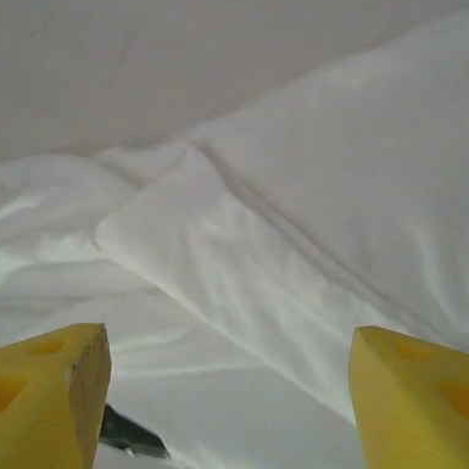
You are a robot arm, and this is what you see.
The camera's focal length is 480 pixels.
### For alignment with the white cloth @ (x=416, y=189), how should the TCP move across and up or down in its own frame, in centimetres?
You'd move 8.2 centimetres right and 2.7 centimetres down.

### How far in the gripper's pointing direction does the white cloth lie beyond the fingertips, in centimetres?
About 11.7 centimetres.

